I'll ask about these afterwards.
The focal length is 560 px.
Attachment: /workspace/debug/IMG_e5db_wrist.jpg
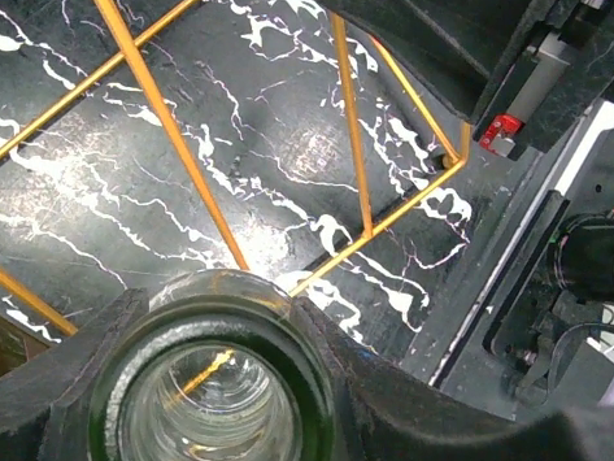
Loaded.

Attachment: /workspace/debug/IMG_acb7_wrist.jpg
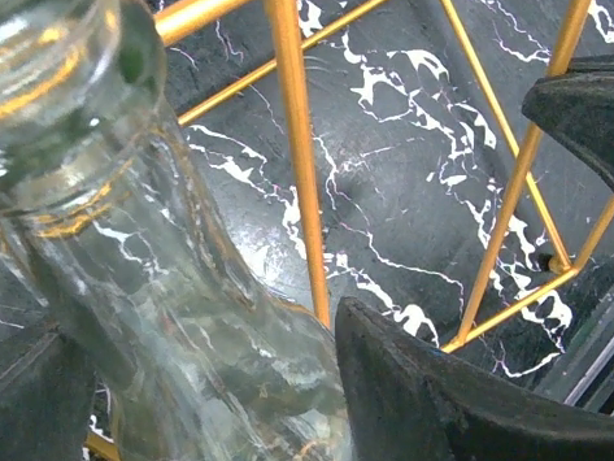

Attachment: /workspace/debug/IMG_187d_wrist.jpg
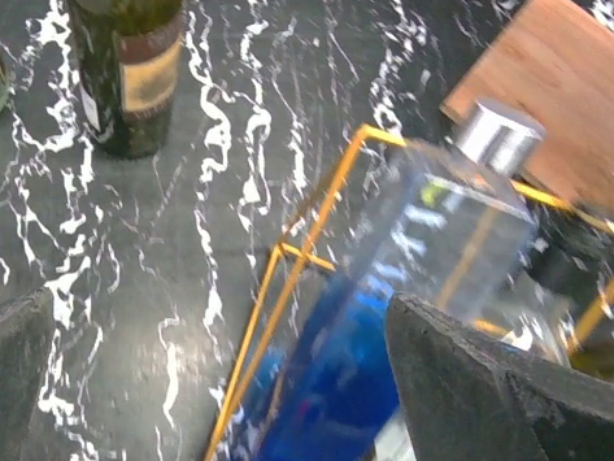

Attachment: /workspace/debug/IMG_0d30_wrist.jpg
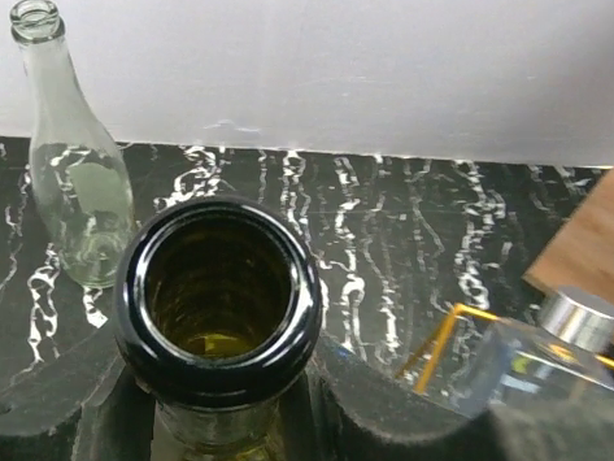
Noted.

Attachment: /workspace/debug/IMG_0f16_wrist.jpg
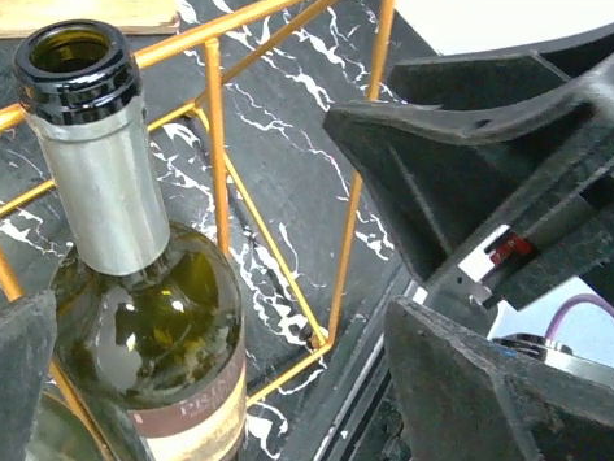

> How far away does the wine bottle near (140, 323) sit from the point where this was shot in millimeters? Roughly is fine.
178 millimeters
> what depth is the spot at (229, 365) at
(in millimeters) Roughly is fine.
208 millimeters
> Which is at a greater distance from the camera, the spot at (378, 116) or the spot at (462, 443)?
the spot at (378, 116)
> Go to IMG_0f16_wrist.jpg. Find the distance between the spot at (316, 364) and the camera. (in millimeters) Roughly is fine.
425 millimeters
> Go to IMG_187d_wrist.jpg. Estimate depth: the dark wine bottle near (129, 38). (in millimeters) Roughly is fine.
327 millimeters
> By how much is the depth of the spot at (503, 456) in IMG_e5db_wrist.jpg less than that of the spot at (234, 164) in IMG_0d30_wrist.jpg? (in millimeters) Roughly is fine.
621 millimeters
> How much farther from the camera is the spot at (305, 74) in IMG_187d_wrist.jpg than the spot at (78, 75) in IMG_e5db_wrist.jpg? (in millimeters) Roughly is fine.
228 millimeters
